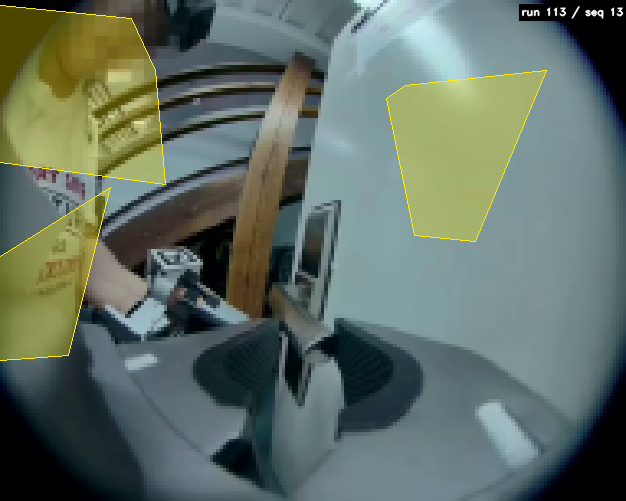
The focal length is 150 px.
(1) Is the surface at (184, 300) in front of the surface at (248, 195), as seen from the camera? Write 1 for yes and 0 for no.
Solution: 1
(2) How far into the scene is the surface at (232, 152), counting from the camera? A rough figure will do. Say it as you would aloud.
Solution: sixty-five inches
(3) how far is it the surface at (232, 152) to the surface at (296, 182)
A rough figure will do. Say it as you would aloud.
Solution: sixty-four inches
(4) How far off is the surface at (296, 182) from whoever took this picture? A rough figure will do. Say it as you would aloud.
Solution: thirty-one inches
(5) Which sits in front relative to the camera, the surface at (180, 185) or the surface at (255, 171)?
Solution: the surface at (255, 171)
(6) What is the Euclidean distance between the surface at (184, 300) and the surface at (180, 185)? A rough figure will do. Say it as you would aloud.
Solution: eighty-four inches
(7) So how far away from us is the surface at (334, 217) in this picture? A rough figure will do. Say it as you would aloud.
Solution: eight inches
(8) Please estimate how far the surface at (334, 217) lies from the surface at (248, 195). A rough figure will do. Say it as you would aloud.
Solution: nineteen inches
